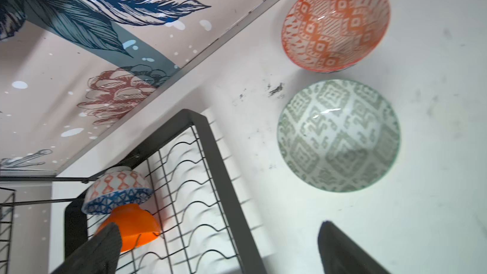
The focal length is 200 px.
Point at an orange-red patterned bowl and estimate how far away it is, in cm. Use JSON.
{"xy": [335, 23], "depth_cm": 28.4}
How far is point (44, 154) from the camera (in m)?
0.618
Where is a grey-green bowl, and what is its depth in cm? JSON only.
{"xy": [338, 134], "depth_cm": 26.4}
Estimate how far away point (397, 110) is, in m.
0.242
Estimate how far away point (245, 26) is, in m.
0.404
